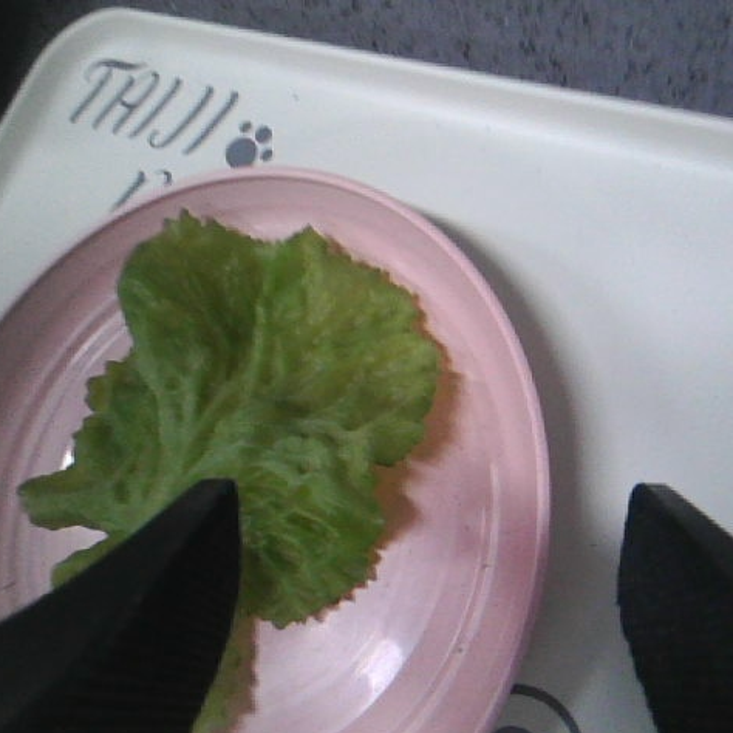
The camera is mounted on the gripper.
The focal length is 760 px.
Robot, is the pink plate under 20 centimetres from your finger tips? Write 1 for yes and 0 for no. -> 1
Calculate the tool-frame translation, excluding approach, that aligns the gripper with the cream-white rectangular plastic tray. I need it in centimeters. -> 8 centimetres to the right / 1 centimetre up
Along the approach axis, how far is the cream-white rectangular plastic tray ahead of the jaws? I need it in centimeters. -> 11 centimetres
